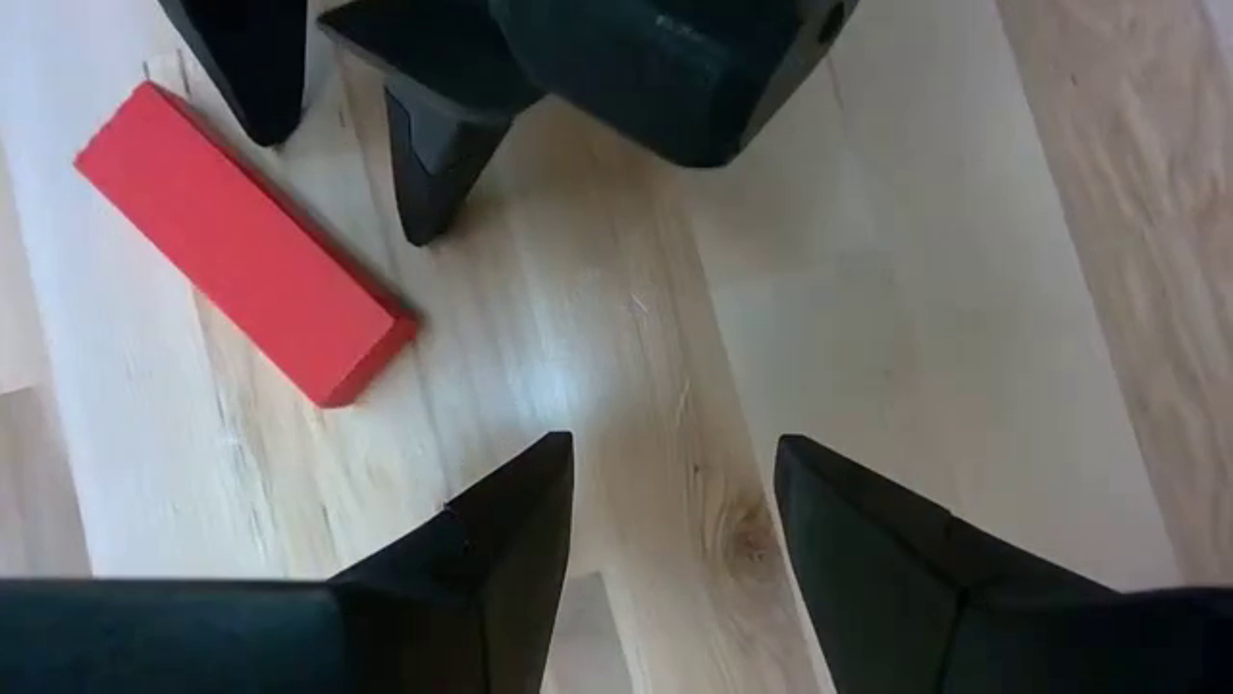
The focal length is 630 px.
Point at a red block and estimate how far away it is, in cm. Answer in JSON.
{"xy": [314, 311], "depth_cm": 14.8}
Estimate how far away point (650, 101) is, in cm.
7.0
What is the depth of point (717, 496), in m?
0.15
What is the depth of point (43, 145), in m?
0.17
